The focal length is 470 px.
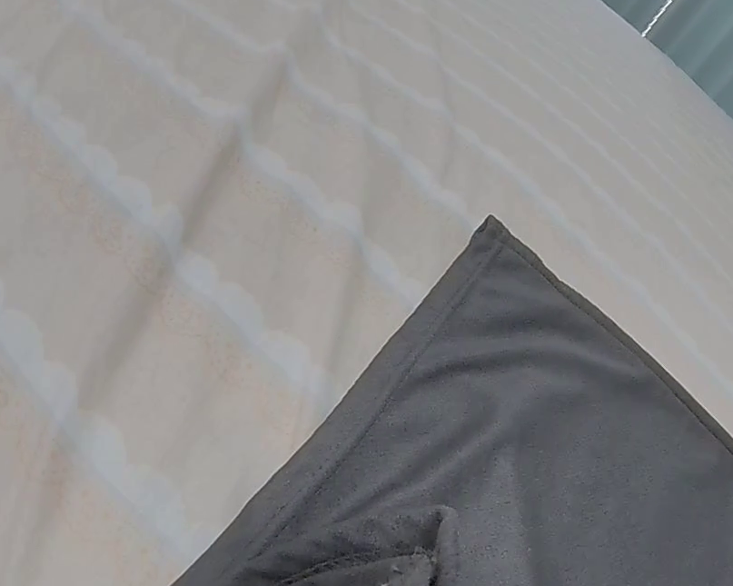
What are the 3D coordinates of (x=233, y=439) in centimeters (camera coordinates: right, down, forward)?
(-5.0, 5.3, 16.7)

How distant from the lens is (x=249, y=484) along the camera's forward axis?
0.160 m

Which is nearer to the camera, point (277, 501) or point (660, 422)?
point (277, 501)

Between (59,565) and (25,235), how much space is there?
13.6 cm

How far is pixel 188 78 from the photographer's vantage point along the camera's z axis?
27.6cm

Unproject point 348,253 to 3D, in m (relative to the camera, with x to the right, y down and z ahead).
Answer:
(-0.009, -0.020, 0.237)

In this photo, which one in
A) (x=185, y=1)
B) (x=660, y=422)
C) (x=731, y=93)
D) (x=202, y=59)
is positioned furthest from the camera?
(x=731, y=93)

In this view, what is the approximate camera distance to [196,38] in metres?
0.305

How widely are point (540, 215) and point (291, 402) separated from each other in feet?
0.749

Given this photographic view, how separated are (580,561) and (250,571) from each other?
144 millimetres

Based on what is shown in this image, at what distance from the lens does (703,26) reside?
1.127 meters

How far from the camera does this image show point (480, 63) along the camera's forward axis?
1.444 feet

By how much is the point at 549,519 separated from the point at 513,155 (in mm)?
271

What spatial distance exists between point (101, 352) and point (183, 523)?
0.071 metres

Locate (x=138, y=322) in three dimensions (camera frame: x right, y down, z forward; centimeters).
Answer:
(-9.1, 1.0, 17.9)

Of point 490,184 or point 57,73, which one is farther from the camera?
point 490,184

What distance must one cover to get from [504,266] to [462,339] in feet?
0.213

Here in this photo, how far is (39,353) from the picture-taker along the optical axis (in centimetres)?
15.8

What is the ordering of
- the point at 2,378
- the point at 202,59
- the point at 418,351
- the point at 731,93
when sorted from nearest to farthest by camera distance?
the point at 2,378
the point at 418,351
the point at 202,59
the point at 731,93

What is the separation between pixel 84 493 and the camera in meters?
0.138

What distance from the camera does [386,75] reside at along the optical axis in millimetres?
356

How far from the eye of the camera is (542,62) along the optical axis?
51.9cm
